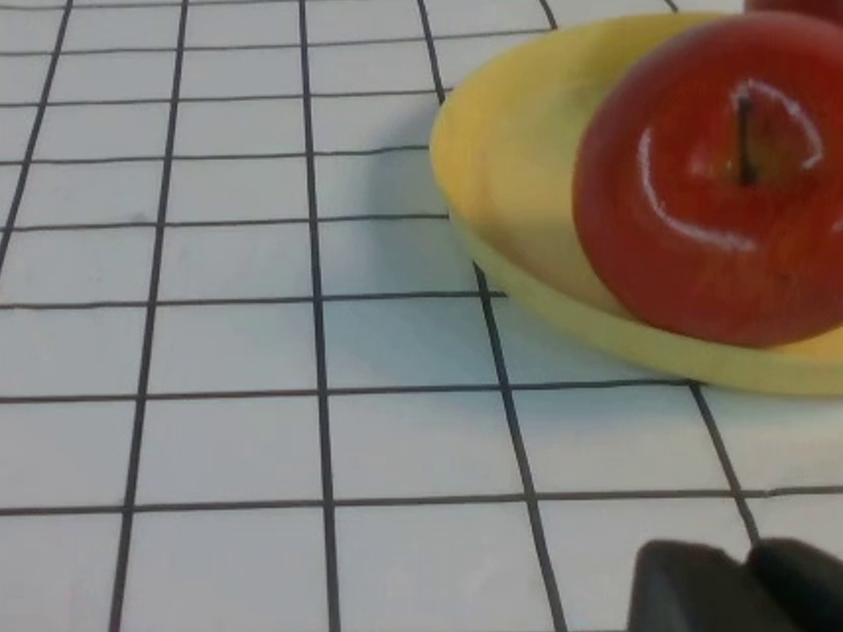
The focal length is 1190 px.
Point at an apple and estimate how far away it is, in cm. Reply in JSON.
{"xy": [741, 164], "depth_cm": 26.6}
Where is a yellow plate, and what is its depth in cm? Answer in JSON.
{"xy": [509, 126], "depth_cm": 39.3}
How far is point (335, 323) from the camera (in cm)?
32.6
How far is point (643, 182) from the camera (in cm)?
27.6
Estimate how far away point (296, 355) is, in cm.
31.7
